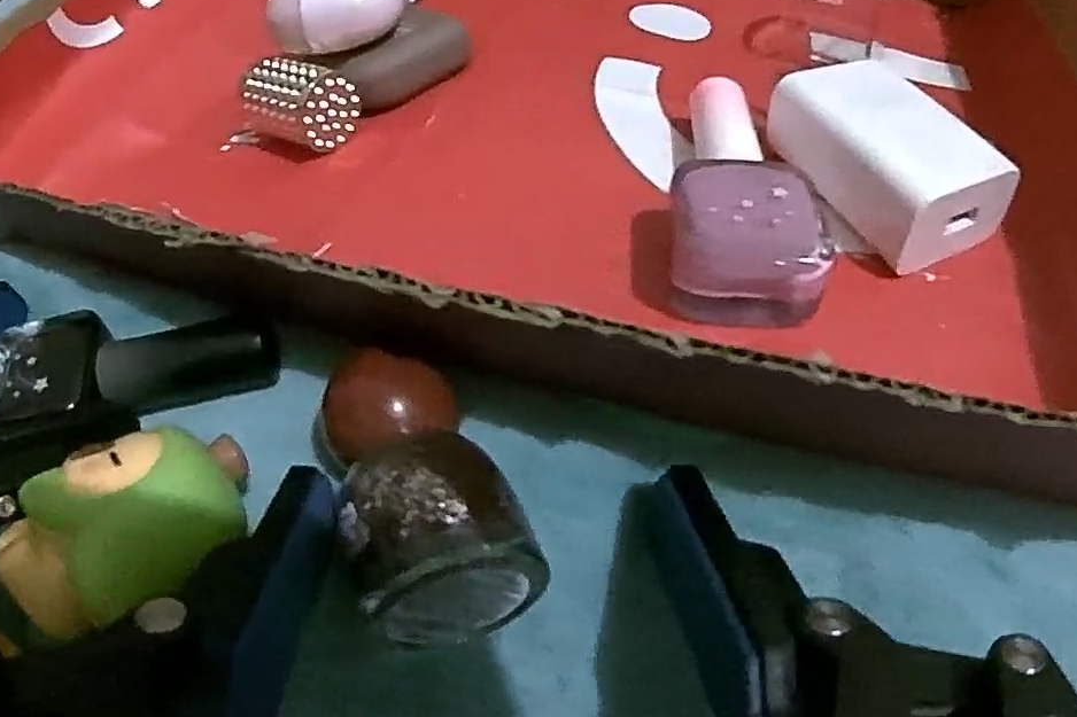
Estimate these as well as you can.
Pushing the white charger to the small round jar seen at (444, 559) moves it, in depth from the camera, closer
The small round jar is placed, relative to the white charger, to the left in this shot.
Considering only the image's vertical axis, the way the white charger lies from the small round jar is up.
